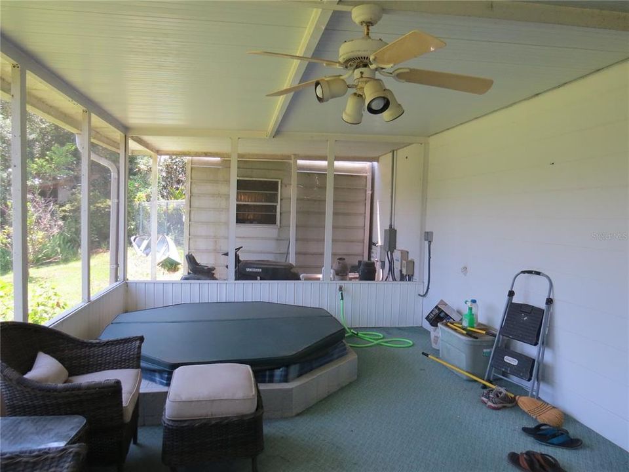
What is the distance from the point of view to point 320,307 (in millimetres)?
5488

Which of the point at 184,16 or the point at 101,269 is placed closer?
the point at 184,16

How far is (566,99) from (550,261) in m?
1.35

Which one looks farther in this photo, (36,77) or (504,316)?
(504,316)

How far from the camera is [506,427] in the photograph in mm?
3006

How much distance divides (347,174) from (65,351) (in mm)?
6069

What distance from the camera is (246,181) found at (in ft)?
25.5

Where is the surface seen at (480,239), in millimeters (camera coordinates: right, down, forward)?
(1834, 40, 4395)

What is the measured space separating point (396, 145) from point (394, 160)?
1.19 ft

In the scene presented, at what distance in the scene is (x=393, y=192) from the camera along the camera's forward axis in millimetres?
6910

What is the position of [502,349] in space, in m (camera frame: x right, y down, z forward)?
(1.74, 1.05, 3.69)

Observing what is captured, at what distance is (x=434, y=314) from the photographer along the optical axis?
4.73 metres

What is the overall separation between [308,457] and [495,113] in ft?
12.1

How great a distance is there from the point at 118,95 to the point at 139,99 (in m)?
0.22

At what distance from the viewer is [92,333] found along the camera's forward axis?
4.09 meters

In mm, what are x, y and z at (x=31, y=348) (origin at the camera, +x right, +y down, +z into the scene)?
(-1743, 691, 2447)

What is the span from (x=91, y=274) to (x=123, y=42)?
262 cm

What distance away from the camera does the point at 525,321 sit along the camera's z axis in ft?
11.5

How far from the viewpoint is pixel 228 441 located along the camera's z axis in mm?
2297

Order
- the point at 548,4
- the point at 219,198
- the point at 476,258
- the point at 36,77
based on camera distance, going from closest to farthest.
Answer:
1. the point at 548,4
2. the point at 36,77
3. the point at 476,258
4. the point at 219,198

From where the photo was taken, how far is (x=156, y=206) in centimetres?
739

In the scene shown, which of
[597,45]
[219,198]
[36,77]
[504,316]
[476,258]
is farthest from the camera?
[219,198]

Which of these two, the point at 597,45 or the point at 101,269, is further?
the point at 101,269
